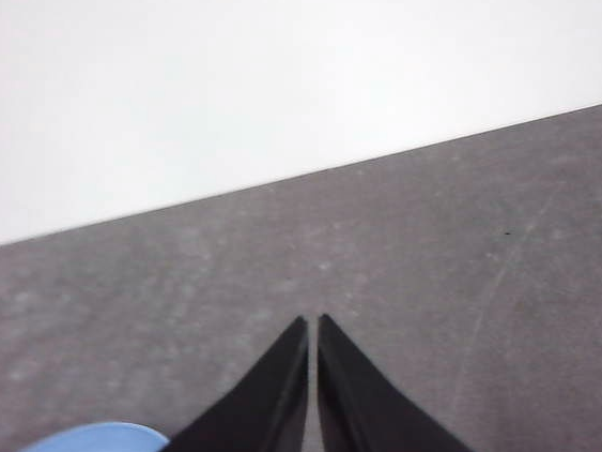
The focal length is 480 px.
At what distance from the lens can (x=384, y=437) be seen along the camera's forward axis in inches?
2.82

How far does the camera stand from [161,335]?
47.6 centimetres

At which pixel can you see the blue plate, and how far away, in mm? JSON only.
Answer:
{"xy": [82, 448], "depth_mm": 354}

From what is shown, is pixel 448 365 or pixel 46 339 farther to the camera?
pixel 46 339

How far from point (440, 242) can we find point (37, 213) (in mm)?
636

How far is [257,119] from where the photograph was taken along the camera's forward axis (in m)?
0.699

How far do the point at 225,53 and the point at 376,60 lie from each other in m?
0.207

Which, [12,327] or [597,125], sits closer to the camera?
[12,327]

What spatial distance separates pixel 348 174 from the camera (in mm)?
702

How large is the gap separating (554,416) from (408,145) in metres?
0.483

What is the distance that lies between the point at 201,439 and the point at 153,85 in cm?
67.4

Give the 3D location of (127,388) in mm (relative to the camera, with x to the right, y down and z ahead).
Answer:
(-149, 139, 423)

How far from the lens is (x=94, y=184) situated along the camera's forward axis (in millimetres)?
756

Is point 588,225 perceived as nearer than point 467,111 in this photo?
Yes

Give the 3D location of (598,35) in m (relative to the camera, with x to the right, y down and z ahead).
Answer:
(0.396, -0.253, 0.632)

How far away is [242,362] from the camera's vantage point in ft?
1.352

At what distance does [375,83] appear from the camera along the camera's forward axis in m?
0.670

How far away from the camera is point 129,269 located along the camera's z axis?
0.618 meters
